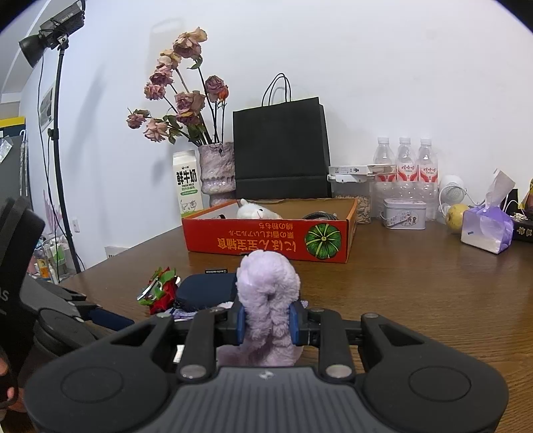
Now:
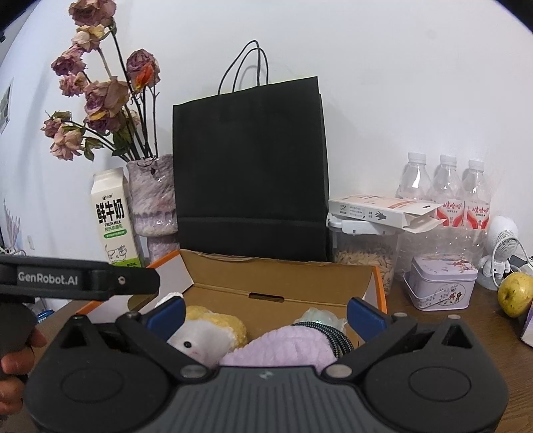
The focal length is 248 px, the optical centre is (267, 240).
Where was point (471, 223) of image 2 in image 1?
[423, 178]
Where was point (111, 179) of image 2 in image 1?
[186, 156]
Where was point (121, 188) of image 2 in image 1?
[195, 162]
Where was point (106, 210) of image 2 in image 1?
[183, 176]
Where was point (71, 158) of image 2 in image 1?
[159, 141]
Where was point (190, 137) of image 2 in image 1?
[245, 130]
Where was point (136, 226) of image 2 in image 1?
[205, 187]
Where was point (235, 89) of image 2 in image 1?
[270, 102]
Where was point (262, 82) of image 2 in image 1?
[287, 98]
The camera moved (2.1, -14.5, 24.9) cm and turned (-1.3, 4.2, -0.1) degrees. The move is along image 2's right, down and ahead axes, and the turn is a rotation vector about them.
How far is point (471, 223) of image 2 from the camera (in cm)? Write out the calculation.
Match in image 1: (423, 178)
Lens distortion: too large to triangulate
Depth ≈ 31.5 cm
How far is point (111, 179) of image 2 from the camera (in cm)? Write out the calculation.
Match in image 1: (186, 156)
Lens distortion: too large to triangulate
Depth ≈ 41.2 cm
